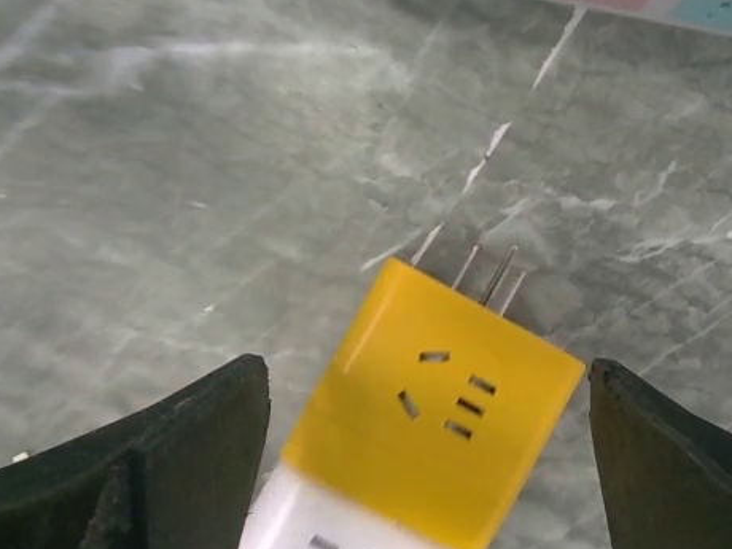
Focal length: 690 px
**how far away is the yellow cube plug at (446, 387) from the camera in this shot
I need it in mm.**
179 mm.

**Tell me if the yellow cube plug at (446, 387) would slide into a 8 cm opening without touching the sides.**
Yep.

